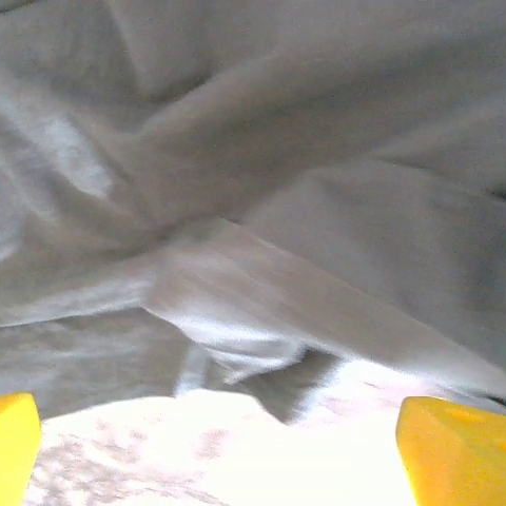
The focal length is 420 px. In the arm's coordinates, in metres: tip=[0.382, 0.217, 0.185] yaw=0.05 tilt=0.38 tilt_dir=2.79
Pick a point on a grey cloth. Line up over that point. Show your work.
Grey cloth: pixel (144, 197)
Spot straight below the gripper: (318, 241)
Error right in the image ≈ -0.113 m
Error up in the image ≈ 0.022 m
Image right, in the arm's axes = (cos(yaw), sin(yaw)) = (cos(0.05), sin(0.05)) = (0.999, 0.050)
Image up, in the arm's axes = (-sin(yaw), cos(yaw)) = (-0.050, 0.999)
Move = error right × image right + error up × image up = -0.113 × (0.999, 0.050) + 0.022 × (-0.050, 0.999) = (-0.114, 0.016) m
Goal = tip + move = (0.382, 0.217) + (-0.114, 0.016) = (0.268, 0.233) m
Length of the move = √((-0.114)² + 0.016²) = 0.115 m
Lined up already (within 0.02 m)? 0.115 ≥ 0.02, so no
